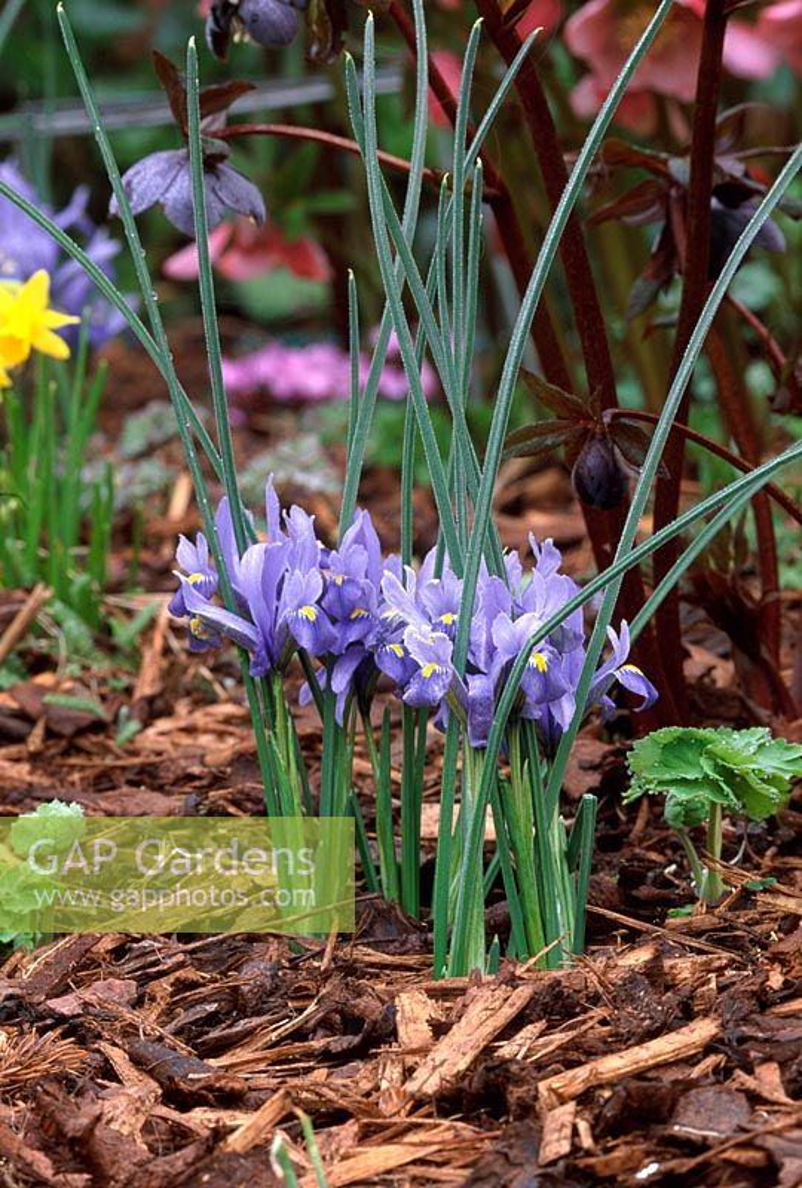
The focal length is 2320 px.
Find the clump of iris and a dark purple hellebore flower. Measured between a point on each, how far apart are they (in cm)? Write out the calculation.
Clump of iris: pixel (398, 622), depth ≈ 89.2 cm
Dark purple hellebore flower: pixel (177, 189), depth ≈ 97.8 cm
Gap in the image plane ≈ 20.4 cm
Depth gap = 97.8 − 89.2 = 8.6 cm
Straight-line distance = √(gap in the image plane² + depth gap²) = √(20.4² + 8.6²) = 22.1 cm
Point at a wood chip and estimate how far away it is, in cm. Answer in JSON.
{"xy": [628, 1062], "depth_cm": 80.4}
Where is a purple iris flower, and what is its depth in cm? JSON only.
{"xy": [352, 614], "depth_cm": 89.4}
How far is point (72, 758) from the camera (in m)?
1.176
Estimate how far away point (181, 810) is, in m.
1.045
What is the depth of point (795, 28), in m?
1.361
